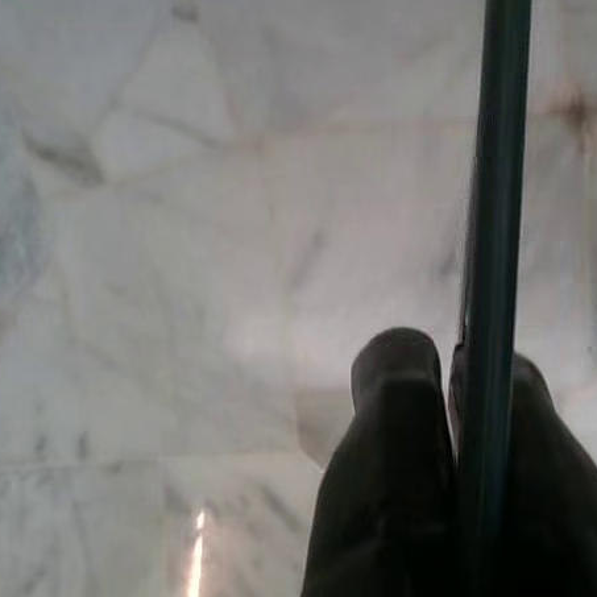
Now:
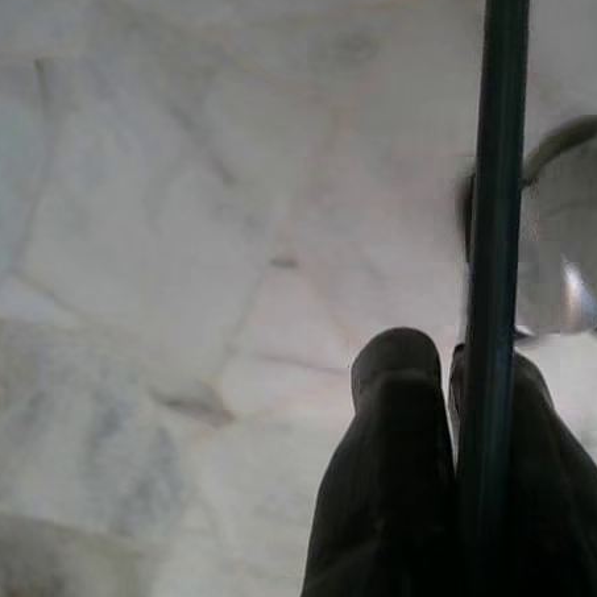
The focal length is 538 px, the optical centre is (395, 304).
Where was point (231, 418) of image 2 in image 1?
[101, 180]
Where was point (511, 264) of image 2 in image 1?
on the gripper
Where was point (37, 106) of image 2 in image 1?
out of view
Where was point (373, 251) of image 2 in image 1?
[275, 17]
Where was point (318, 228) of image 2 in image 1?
out of view
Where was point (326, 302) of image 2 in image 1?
[218, 65]
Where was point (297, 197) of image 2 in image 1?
out of view
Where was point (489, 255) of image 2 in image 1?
on the gripper
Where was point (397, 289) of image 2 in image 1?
[290, 63]
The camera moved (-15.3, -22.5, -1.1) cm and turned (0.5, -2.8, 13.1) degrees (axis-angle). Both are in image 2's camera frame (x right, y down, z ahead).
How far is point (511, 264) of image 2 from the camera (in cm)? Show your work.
Match in image 1: it moves with the camera, so can't triangulate
Depth by eye ~ 6.2 cm
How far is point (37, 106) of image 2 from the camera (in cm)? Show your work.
Match in image 1: out of view, so can't triangulate
Depth by eye ~ 66.4 cm
